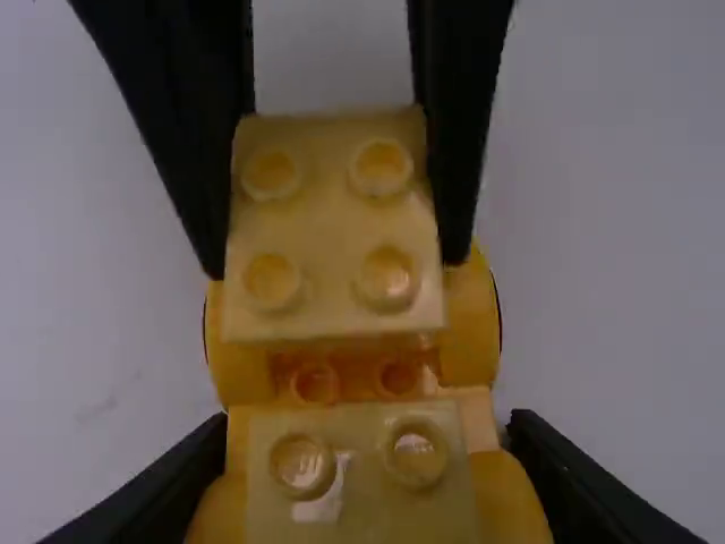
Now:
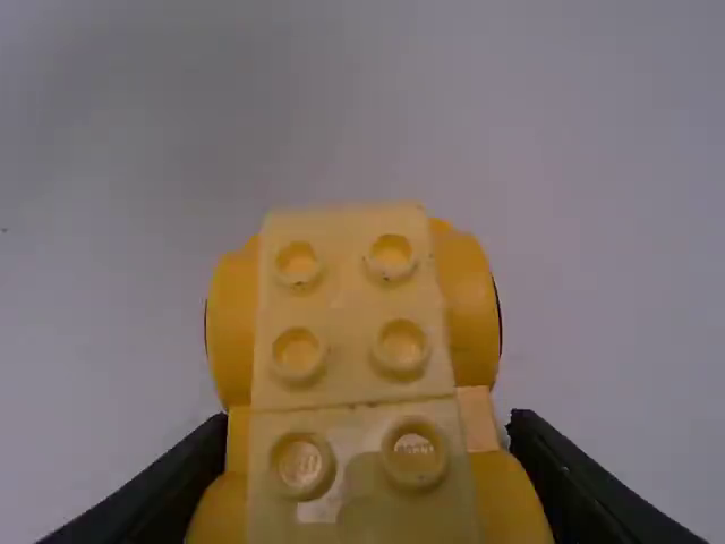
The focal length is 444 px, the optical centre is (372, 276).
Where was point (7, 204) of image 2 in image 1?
out of view
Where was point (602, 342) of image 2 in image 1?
[533, 333]
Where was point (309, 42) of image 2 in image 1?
[269, 44]
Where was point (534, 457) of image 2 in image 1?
on the gripper
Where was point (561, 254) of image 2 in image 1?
[498, 246]
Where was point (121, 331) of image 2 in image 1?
[47, 310]
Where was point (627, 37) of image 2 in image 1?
[578, 46]
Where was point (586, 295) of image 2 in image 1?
[520, 286]
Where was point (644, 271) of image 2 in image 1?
[581, 264]
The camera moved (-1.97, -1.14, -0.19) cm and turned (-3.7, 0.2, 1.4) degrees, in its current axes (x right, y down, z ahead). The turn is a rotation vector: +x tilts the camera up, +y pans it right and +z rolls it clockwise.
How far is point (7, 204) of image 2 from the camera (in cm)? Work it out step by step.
Same point in image 1: out of view, so can't triangulate
Estimated depth ≈ 14.0 cm
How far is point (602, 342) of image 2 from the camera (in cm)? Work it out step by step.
Same point in image 1: (533, 333)
Lens distortion: small
Corrected for the turn = (533, 333) rotated by (3.7, -0.2, -1.4) degrees = (531, 300)
Disparity in x = 531 - 602 = -71 px
Pixels from centre = 531 - 372 = 159 px
Depth = (focal length · move right - pixels from centre · move ahead) / disparity = (444 · (-1.97) - 159 · (-0.19)) / (-71) = (-874.68 - (-30.21)) / (-71) = -844.47 / (-71) = 11.9 cm
